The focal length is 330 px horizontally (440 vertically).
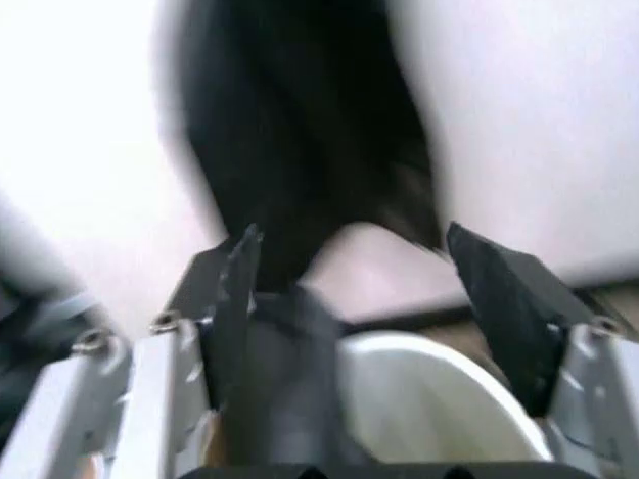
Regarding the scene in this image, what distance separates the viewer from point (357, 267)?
21.25 inches

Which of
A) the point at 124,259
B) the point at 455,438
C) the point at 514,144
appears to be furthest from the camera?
the point at 124,259

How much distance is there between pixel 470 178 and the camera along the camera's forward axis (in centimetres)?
44.0

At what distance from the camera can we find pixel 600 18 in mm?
339

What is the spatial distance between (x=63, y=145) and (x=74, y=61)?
0.363 ft

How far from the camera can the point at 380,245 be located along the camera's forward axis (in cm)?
51.4

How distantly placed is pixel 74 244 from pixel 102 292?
0.300ft

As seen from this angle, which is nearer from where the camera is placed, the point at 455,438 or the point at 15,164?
the point at 455,438

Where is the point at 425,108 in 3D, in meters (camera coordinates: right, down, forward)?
(0.127, -0.117, 0.397)

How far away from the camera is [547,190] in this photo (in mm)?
438

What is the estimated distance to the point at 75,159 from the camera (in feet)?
1.61

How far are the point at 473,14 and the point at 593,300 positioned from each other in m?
0.39

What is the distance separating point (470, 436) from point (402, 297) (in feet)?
0.91

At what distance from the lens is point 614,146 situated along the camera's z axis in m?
0.40

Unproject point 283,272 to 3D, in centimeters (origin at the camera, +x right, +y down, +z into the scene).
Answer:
(-5.0, 3.3, 45.3)

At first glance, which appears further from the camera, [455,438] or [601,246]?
[601,246]

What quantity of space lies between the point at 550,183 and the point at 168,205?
547 mm

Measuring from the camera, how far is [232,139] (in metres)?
0.36

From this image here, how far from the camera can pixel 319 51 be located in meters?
0.34

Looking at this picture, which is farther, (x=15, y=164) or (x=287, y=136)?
(x=15, y=164)

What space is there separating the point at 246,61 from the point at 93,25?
21.7 cm

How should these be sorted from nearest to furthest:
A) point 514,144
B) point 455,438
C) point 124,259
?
point 455,438
point 514,144
point 124,259

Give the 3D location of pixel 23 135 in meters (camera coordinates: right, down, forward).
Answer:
(-0.435, -0.115, 0.480)
